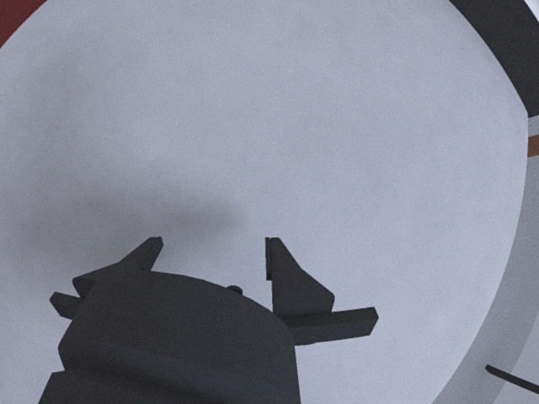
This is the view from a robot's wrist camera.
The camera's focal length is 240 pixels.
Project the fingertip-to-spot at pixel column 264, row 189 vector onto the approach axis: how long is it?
36 millimetres

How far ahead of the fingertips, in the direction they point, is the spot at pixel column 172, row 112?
52 millimetres

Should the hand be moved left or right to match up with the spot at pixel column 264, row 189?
Right

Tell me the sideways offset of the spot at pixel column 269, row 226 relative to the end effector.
Right: 29 millimetres

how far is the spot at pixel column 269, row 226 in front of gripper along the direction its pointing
25 millimetres

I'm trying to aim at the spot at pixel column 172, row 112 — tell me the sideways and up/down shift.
Left: 30 millimetres, up: 58 millimetres

